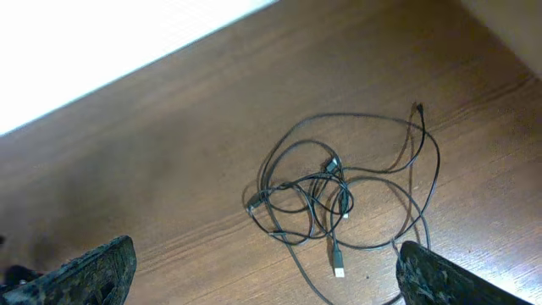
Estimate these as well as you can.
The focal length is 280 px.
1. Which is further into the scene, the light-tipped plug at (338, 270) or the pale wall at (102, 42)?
The pale wall.
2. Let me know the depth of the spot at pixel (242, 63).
About 57.2 centimeters.
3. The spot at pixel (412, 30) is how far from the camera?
About 53.5 centimeters.
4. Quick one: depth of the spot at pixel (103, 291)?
About 8.0 centimeters.
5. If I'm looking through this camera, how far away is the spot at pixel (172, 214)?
About 48.3 centimeters.
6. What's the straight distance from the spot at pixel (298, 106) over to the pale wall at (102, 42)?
About 40.2 centimeters.
